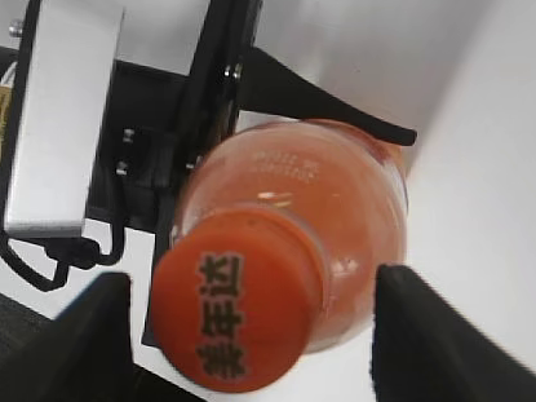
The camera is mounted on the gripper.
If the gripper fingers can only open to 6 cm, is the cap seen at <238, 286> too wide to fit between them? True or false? false
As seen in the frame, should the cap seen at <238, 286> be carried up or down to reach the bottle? up
